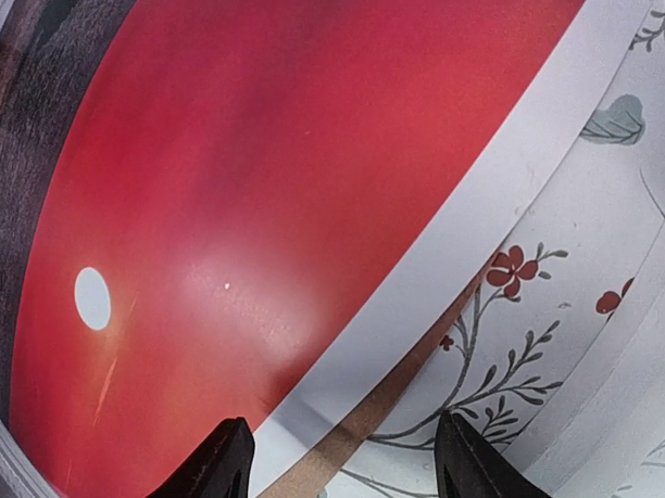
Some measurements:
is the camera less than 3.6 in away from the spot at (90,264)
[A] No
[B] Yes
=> A
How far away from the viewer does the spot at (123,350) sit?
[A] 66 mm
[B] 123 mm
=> B
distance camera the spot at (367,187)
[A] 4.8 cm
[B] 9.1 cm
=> B
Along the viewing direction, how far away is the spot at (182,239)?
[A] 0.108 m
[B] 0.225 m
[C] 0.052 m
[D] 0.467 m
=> A
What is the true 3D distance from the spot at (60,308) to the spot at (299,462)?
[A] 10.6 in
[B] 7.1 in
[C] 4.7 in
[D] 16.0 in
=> C
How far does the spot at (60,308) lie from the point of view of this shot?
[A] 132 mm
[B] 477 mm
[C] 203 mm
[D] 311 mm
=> A
